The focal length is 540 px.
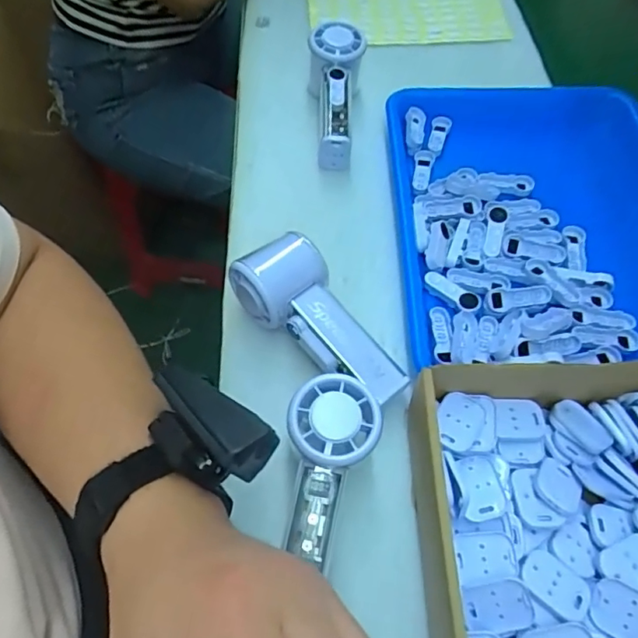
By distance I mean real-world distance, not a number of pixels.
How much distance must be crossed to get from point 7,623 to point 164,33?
0.787m

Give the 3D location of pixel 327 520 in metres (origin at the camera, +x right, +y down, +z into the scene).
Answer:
(0.005, 0.122, 0.325)

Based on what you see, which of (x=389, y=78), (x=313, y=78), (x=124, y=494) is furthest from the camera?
(x=389, y=78)

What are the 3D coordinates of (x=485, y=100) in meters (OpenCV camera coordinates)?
(0.169, -0.222, 0.548)

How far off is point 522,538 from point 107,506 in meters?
0.242

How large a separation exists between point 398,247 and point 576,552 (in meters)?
0.274

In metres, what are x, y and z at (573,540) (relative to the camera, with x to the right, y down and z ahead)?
(0.159, 0.138, 0.336)

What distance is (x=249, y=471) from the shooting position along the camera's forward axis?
0.267 metres

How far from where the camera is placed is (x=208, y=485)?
0.272m

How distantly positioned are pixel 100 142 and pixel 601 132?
0.724 m

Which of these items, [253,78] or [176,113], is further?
[176,113]

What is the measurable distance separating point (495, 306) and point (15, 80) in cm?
143.9

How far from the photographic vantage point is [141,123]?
32.90 inches

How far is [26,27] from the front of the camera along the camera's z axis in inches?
50.43

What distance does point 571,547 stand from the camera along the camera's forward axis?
0.333 m

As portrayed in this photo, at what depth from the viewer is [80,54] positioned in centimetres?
78.0

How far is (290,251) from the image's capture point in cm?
39.1

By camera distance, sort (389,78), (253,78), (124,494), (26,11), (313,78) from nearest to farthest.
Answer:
(124,494)
(313,78)
(253,78)
(389,78)
(26,11)

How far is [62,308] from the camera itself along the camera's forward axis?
1.121 feet

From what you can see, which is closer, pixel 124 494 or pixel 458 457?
pixel 124 494

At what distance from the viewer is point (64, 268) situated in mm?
356

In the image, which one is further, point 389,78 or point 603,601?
point 389,78

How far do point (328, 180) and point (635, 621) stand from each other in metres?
0.424
